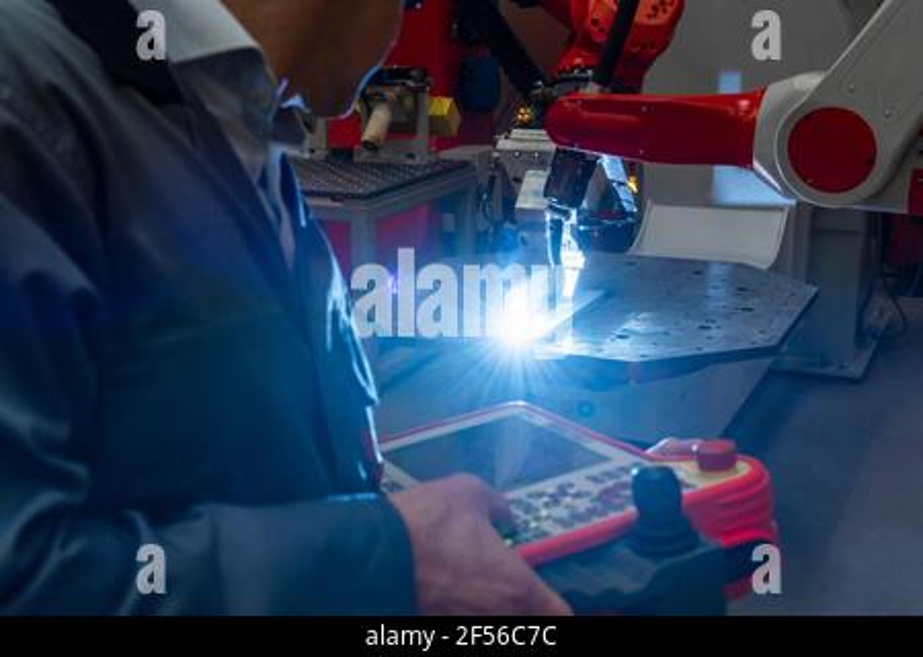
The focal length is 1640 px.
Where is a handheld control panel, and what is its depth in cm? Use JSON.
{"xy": [579, 477], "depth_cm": 118.8}
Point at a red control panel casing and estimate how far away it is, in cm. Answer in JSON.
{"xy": [704, 504], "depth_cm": 118.0}
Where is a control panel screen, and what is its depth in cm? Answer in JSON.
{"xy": [497, 454], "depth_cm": 125.7}
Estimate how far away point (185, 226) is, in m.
1.08
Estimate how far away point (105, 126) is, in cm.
105.0
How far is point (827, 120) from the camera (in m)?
1.67
